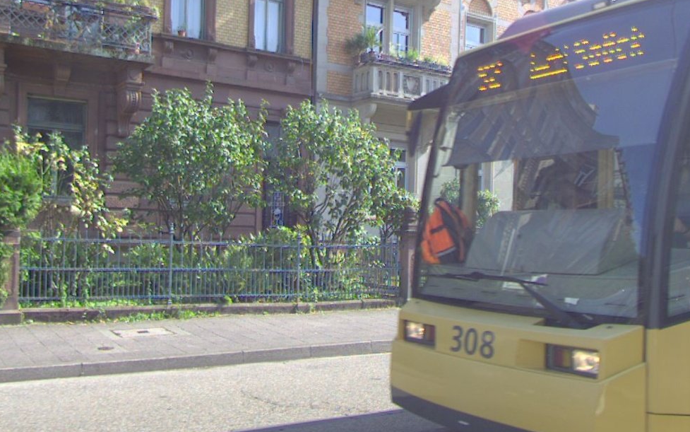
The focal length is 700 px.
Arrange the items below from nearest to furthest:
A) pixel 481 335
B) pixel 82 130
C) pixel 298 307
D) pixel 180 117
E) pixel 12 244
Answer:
pixel 481 335 → pixel 12 244 → pixel 298 307 → pixel 180 117 → pixel 82 130

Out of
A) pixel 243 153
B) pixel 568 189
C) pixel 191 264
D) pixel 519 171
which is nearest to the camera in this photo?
pixel 519 171

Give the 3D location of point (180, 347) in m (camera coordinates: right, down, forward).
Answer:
(-2.00, 1.54, 8.29)

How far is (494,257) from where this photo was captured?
5362 mm

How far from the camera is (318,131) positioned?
1327cm

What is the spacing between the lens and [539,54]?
5.50 m

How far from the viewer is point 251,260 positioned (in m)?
12.3

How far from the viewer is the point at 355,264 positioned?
48.2 feet

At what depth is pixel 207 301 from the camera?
11.1 m

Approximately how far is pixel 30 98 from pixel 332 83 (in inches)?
322

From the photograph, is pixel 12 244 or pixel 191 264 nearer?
pixel 12 244

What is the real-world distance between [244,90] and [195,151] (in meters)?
6.26

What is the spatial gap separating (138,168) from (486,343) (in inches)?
394

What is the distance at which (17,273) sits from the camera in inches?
379

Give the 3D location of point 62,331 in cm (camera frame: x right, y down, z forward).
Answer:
(-377, 149, 892)

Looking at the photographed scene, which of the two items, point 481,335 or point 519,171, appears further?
point 519,171

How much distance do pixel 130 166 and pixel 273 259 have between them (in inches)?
148

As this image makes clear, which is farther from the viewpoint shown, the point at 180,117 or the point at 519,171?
the point at 180,117

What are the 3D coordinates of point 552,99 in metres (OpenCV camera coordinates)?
(1.55, -0.84, 5.45)

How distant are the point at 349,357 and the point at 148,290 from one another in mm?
3668

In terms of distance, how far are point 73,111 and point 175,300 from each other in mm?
7490

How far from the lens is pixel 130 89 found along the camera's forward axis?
1560 centimetres

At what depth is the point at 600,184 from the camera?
238 inches
